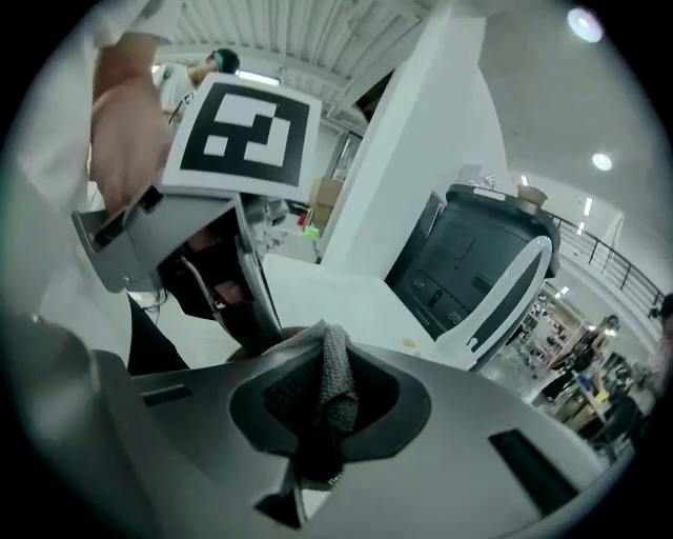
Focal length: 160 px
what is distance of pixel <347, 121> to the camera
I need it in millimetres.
About 2451 millimeters
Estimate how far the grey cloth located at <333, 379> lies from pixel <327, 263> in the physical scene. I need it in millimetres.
About 668 millimeters
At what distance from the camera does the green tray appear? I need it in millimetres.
Not found
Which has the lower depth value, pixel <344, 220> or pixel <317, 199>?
Pixel <344, 220>
